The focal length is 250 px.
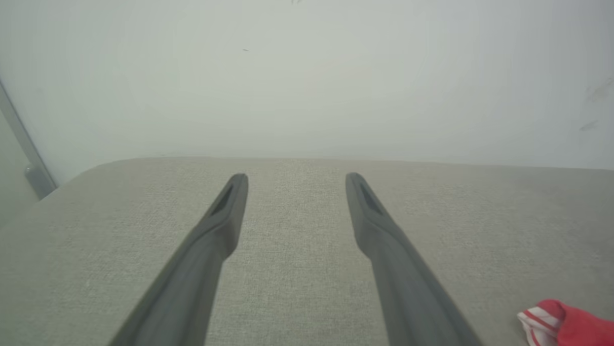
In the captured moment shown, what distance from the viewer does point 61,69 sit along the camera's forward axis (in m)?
0.537

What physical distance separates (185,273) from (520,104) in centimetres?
75.5

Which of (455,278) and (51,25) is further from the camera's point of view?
(51,25)

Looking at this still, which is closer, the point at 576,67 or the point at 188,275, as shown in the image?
the point at 188,275

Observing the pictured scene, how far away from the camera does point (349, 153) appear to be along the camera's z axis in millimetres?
633

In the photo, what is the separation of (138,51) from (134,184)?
1.100ft

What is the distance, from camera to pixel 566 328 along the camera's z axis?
170mm

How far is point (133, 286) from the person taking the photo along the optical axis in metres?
0.221

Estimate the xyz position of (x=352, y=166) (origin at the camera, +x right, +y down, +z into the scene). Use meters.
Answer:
(0.076, -0.011, 0.417)

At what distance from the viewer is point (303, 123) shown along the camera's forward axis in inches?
23.32

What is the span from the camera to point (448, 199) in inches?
13.20

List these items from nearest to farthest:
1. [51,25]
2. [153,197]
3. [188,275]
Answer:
[188,275], [153,197], [51,25]

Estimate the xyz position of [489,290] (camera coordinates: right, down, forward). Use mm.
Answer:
(163, 106, 221)

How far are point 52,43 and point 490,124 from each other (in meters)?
1.029

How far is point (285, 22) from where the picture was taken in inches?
19.03

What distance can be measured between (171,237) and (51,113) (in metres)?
0.636

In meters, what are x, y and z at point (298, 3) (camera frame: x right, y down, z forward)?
(-0.017, -0.332, 0.467)

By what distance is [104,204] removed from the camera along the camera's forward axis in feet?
1.062

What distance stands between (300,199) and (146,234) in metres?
0.182

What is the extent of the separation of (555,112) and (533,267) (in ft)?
1.822

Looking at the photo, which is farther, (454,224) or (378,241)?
(454,224)

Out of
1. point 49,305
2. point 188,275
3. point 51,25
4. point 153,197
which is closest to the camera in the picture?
point 188,275

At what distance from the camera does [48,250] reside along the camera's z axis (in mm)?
256
